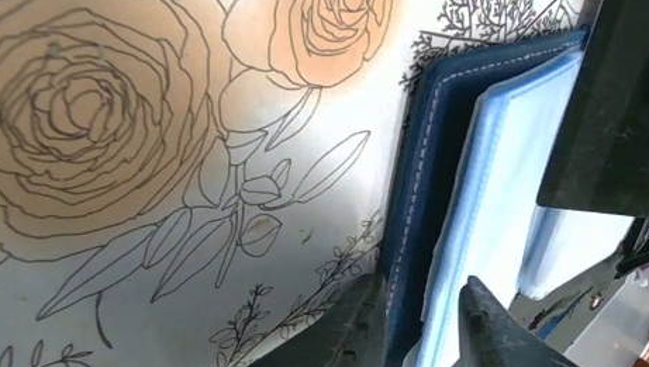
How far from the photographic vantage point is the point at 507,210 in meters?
0.163

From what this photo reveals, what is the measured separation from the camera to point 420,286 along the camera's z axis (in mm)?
160

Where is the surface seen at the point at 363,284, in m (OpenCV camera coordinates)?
(0.009, 0.022, 0.133)

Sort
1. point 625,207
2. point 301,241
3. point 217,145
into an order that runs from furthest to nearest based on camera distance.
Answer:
point 625,207 → point 301,241 → point 217,145

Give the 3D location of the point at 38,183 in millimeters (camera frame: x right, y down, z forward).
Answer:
(-35, 0, 81)

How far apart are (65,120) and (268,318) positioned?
6.3cm

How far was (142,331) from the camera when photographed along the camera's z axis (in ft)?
0.344

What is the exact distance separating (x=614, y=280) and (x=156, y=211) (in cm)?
34.4

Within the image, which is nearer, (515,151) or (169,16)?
(169,16)

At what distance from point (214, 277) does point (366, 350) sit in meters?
0.030

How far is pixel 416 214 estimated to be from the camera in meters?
0.142

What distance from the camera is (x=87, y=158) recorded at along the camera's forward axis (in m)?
0.084

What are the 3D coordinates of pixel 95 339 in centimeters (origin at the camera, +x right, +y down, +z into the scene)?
(-3.5, 2.4, 9.9)

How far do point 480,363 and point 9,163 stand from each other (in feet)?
0.221

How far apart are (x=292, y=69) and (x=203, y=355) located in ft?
0.187

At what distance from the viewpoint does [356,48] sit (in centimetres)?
10.8

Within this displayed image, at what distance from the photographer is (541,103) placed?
15.0 cm

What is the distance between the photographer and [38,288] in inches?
3.45

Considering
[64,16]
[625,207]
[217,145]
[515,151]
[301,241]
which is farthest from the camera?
[625,207]

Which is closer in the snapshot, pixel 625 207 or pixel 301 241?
pixel 301 241

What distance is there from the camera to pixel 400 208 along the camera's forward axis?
140 millimetres

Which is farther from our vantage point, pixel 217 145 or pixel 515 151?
pixel 515 151

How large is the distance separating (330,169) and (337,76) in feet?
0.064
